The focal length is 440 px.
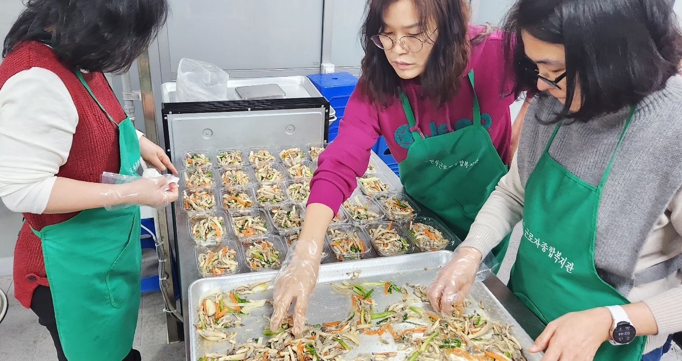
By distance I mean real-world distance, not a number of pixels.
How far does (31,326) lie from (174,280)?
119 cm

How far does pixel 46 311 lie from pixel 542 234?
5.94 ft

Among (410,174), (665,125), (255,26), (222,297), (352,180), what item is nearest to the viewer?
(665,125)

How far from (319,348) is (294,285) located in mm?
200

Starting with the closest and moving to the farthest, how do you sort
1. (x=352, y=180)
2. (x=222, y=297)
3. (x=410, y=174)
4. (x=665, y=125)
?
(x=665, y=125) → (x=222, y=297) → (x=352, y=180) → (x=410, y=174)

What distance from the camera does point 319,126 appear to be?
2.65m

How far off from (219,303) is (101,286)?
0.60 meters

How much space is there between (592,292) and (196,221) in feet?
4.88

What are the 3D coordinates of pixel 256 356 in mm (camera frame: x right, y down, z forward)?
(-246, 512, 1284)

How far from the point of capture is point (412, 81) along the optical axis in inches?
71.1

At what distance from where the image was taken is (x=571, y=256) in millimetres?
1321

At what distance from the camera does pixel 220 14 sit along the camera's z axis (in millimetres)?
3670

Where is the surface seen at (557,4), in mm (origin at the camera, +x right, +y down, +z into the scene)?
(507, -414, 1039)

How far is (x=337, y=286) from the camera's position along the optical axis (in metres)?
1.54

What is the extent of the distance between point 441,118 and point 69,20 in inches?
53.3

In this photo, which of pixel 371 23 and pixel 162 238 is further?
pixel 162 238

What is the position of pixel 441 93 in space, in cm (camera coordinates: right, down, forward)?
(39, -34, 173)

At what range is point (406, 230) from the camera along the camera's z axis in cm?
188

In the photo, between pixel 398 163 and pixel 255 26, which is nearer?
pixel 398 163

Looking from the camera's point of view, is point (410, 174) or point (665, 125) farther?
point (410, 174)

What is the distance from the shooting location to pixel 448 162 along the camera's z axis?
1.95m

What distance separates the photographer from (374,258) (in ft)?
5.33

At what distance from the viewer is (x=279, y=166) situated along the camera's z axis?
7.90 feet
